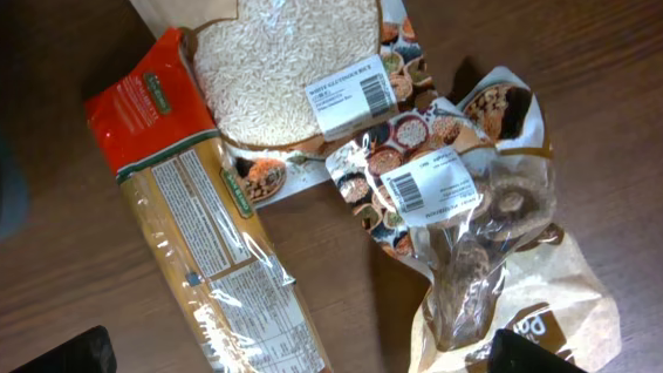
* **gripper advance needed to reach the packet located at (231, 284):** 12.2 cm.
* **the packet located at (231, 284) side-to-side offset from the gripper axis:** 4.5 cm left.
